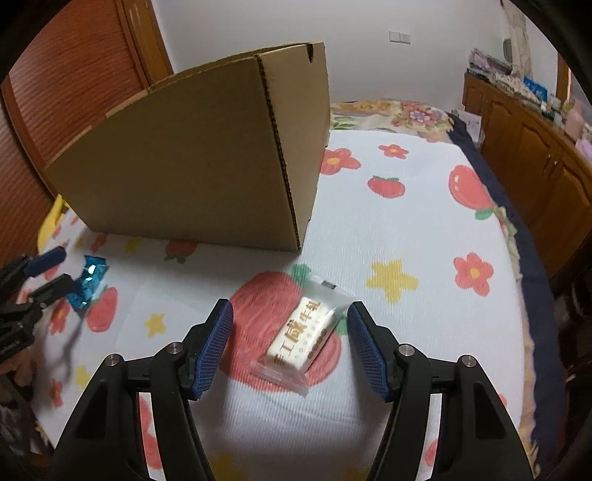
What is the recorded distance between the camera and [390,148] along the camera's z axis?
0.670ft

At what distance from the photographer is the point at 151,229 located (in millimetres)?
161

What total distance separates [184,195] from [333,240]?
95 millimetres

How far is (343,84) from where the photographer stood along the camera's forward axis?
4.496 feet

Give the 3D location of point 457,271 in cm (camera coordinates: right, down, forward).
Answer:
(10.5, 1.6, 11.2)

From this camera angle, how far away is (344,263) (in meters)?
0.132

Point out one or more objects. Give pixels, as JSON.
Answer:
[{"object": "wooden cabinet", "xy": [537, 148]}]

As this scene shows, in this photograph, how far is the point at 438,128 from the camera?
0.707m

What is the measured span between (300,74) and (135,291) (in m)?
0.185

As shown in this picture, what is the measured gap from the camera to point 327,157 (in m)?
0.206

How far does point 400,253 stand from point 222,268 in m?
0.113

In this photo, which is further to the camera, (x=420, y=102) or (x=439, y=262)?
(x=420, y=102)

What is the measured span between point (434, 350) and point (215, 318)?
4.28 inches

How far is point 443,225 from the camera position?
5.33 inches

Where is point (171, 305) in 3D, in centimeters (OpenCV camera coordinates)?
(-7.7, 3.9, 13.2)

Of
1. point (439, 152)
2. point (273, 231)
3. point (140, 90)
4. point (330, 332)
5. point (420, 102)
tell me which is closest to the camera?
point (330, 332)

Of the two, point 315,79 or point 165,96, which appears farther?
point 315,79

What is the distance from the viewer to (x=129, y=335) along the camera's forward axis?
120 mm
